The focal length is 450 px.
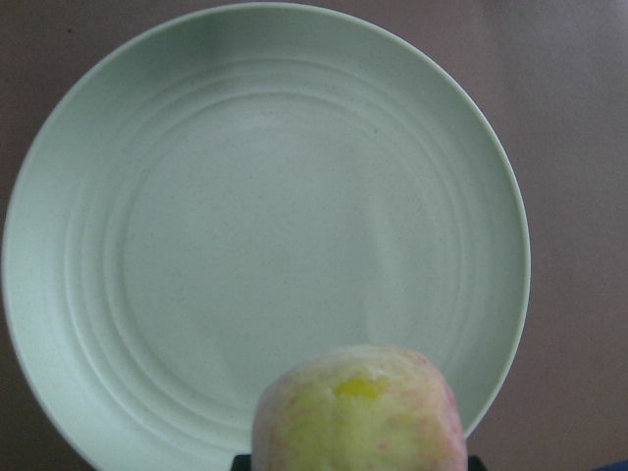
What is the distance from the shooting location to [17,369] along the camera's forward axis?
0.672 ft

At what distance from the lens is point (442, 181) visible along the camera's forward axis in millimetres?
231

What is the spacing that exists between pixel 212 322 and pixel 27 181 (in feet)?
0.321

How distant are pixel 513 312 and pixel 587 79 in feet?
0.490

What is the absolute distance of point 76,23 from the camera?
0.222m

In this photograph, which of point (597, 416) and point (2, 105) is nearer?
point (2, 105)

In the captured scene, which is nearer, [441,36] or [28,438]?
[28,438]

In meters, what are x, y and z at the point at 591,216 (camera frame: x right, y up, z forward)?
(0.155, 0.010, 0.255)

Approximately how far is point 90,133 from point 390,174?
5.55 inches

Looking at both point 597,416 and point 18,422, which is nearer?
point 18,422

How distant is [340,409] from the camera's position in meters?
0.126

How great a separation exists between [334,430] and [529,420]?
0.543ft

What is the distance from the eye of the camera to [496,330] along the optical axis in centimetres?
21.8

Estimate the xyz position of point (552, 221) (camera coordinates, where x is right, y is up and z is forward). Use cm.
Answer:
(13.2, 0.7, 25.1)

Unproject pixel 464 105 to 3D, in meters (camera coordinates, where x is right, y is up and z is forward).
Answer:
(0.073, 0.063, 0.221)

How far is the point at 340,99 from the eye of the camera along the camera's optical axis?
0.749 feet

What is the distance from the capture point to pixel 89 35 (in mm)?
222

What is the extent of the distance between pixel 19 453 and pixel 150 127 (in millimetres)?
158

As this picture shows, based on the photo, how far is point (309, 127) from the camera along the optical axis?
0.747 ft

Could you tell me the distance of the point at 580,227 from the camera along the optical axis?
253mm

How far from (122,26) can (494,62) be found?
199 mm
